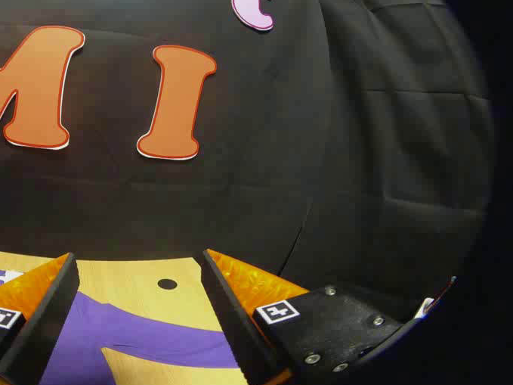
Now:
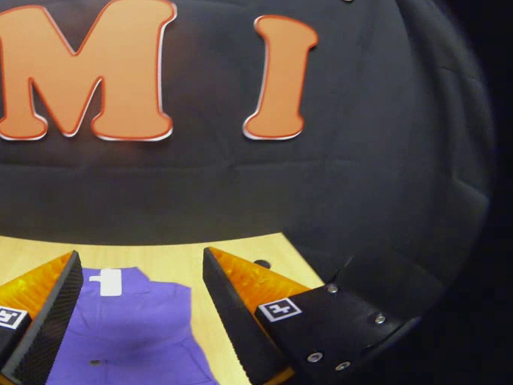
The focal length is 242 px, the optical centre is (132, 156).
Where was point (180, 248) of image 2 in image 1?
[82, 262]
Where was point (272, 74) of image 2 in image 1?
[166, 98]
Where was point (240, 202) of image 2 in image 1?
[138, 218]
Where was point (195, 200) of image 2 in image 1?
[91, 211]
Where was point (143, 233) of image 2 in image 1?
[45, 242]
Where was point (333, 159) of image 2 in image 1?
[237, 182]
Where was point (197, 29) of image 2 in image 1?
[102, 55]
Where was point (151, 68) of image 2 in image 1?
[57, 86]
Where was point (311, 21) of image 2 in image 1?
[212, 50]
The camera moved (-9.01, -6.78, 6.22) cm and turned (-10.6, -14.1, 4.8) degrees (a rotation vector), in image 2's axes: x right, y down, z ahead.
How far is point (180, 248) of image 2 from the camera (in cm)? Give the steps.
Same point in image 1: (82, 262)
Lens distortion: too large to triangulate
Depth by eye ≈ 62.6 cm
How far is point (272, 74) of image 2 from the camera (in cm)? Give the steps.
Same point in image 1: (166, 98)
Lens distortion: too large to triangulate
Depth by eye ≈ 38.6 cm
